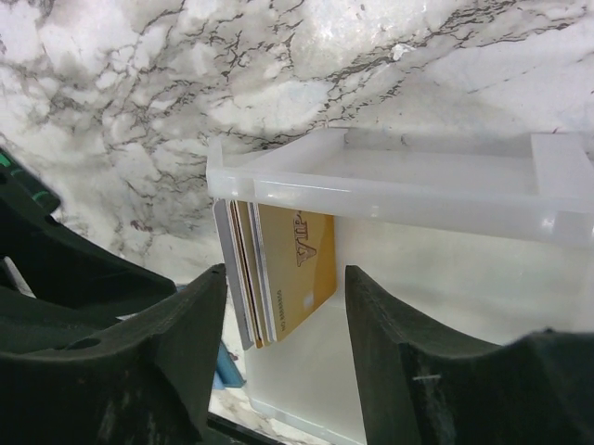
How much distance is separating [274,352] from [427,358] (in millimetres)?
152

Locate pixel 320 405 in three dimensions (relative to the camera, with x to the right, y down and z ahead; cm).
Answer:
(1.0, 8.3, 16.7)

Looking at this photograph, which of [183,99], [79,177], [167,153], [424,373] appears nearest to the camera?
[424,373]

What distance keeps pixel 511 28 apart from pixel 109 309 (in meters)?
0.244

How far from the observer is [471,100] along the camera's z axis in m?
0.148

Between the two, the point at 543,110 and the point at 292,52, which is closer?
the point at 543,110

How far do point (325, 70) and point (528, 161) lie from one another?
9.7 centimetres

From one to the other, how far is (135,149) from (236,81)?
0.104 m

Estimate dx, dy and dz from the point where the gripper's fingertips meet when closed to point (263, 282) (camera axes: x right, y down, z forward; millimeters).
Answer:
(-11, 7, 17)

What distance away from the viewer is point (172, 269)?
29.4cm

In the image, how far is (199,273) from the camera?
281 millimetres

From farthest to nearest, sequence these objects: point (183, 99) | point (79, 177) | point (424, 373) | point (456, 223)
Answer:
1. point (79, 177)
2. point (183, 99)
3. point (456, 223)
4. point (424, 373)

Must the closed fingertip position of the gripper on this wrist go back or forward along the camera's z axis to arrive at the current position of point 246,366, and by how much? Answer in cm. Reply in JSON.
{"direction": "forward", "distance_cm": 4.1}

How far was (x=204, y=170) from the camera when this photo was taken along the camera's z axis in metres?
0.232

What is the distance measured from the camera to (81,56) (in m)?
0.241

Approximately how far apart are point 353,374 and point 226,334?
0.476 feet

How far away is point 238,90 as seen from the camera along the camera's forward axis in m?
0.197

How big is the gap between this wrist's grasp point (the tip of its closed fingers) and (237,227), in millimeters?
29

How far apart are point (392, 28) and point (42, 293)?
22.9cm

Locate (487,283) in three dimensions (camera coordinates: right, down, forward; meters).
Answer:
(0.092, 0.028, 0.176)

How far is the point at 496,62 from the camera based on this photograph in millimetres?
139

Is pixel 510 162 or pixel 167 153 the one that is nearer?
pixel 510 162

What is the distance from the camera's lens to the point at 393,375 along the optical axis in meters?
0.074

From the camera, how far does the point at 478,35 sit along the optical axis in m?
0.138

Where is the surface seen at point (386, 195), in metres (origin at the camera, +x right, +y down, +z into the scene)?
(0.023, -0.008, 0.098)

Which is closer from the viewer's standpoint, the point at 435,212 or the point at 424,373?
the point at 424,373

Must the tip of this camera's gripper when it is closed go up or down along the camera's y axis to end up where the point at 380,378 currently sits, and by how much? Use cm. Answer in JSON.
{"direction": "down", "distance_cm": 1.7}
